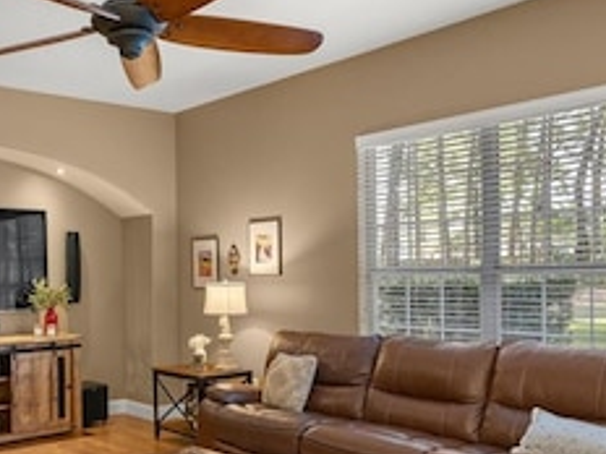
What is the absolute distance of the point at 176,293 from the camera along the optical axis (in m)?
6.71

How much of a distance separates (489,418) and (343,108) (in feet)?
8.00

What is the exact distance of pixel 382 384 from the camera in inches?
179

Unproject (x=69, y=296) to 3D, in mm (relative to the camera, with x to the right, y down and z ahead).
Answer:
(-2187, 647, 6340)

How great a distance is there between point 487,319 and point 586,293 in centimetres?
60

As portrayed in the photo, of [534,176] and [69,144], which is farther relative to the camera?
[69,144]

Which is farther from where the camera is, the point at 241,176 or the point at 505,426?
the point at 241,176

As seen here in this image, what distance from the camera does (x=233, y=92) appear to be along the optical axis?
20.3 feet

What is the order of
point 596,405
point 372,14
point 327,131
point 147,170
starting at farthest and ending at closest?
point 147,170
point 327,131
point 372,14
point 596,405

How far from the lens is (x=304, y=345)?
5.03 meters

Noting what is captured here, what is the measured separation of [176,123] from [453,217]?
9.85 ft

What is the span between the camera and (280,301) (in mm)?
5776

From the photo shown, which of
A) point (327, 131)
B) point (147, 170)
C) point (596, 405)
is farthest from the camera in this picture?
point (147, 170)

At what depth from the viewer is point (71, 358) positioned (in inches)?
226

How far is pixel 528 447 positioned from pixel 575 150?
5.64 ft

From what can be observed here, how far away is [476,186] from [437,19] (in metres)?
1.05

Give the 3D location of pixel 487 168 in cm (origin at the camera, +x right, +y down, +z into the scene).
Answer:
(108, -34, 476)

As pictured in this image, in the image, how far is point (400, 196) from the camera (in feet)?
17.0

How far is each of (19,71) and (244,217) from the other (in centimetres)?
216

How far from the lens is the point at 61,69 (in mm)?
5099

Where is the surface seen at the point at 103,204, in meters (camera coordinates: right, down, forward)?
(-2.00, -0.22, 6.89)

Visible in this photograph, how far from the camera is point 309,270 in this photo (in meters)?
5.59

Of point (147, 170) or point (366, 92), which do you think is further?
point (147, 170)
